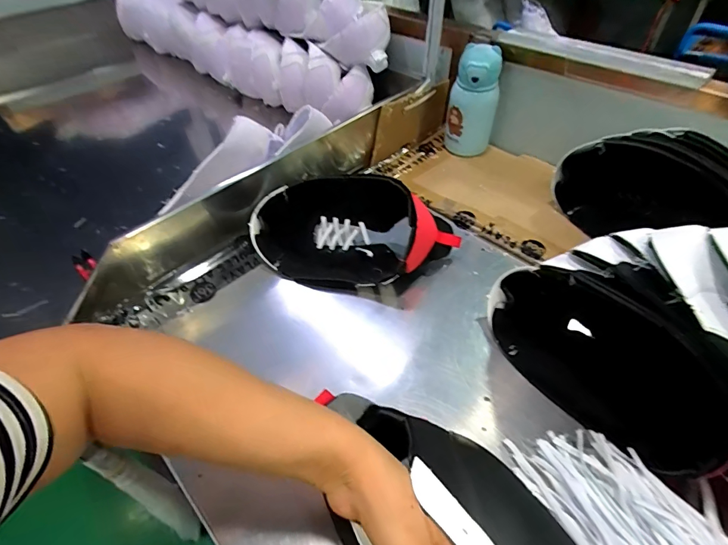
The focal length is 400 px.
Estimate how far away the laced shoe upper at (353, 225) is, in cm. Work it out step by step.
Opposite edges: (250, 240), (451, 226)
Physical size ≈ 27.8 cm
Size in pixels = √((451 - 250)² + (240 - 226)²) = 201 px
Distance from the camera = focal length · physical size / size in pixels = 400 · 27.8 / 201 = 55.3 cm
